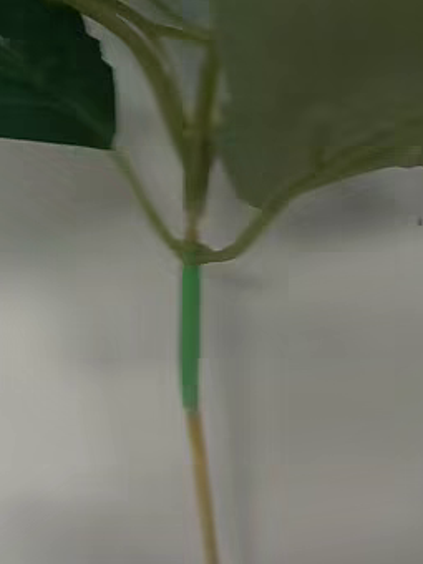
How far off is pixel (296, 320) from whoever took this picture?
0.147 m

What is the distance between the camera and pixel (294, 359)?
0.150 m

As seen in the photo, which lies farther from the camera: pixel (102, 500) or pixel (256, 120)?
pixel (102, 500)

Which one is farther, camera-wise: pixel (183, 563) or pixel (199, 236)?
pixel (183, 563)

How far is pixel (145, 382) from where the picture was taken?
0.150 m

How far is pixel (145, 382) located from pixel (199, 236)?
0.036 m

How far do you reckon pixel (183, 563) is from pixel (102, 500)?
0.027 m

